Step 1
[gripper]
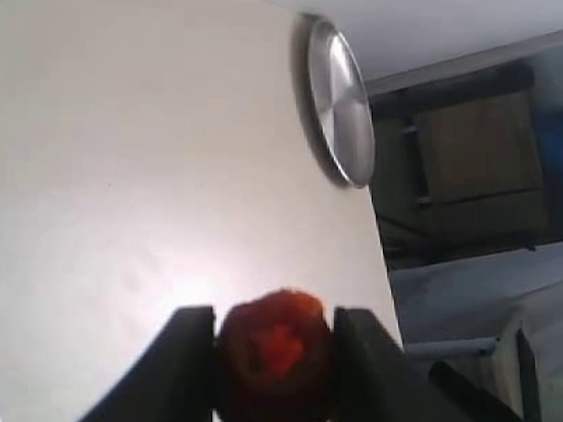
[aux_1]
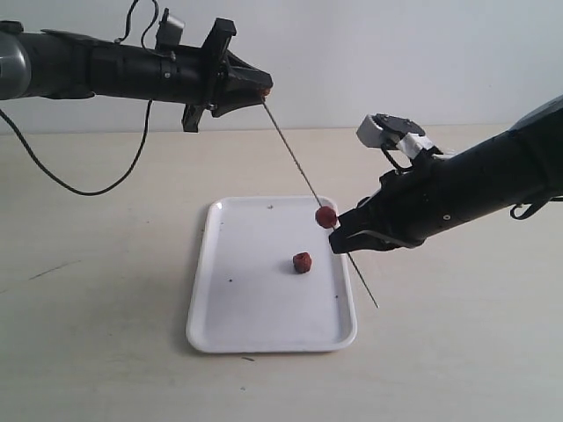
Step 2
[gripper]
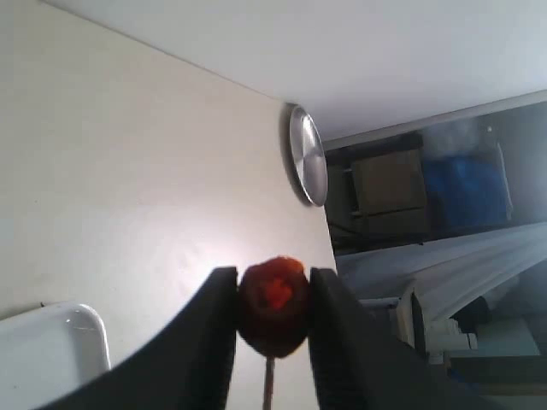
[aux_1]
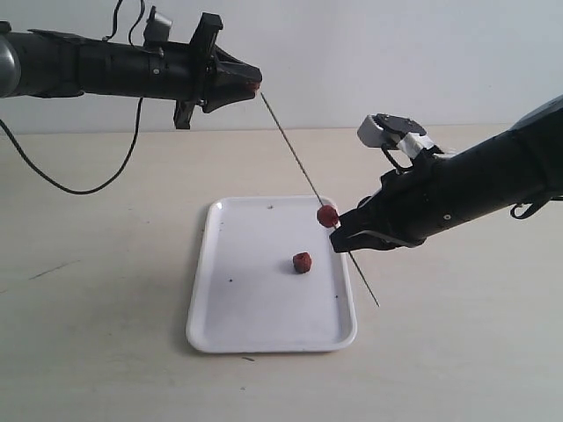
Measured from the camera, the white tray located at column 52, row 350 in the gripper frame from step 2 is 27 centimeters away.
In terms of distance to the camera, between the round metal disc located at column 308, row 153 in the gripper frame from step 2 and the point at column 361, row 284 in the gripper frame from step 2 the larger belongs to the point at column 361, row 284 in the gripper frame from step 2.
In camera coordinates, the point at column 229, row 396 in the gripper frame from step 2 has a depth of 44 centimeters.
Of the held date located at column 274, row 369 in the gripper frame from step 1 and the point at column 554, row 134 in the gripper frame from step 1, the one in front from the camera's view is the held date located at column 274, row 369 in the gripper frame from step 1.
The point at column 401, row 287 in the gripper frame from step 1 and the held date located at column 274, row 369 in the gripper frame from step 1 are 232 centimeters apart.
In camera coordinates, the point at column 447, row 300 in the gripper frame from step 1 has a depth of 225 centimeters.
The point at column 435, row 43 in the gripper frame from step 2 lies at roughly 65 centimeters from the camera.
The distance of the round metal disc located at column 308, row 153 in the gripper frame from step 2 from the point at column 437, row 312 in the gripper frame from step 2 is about 151 centimeters.
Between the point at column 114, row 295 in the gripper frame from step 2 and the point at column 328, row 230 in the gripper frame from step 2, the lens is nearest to the point at column 114, row 295 in the gripper frame from step 2.
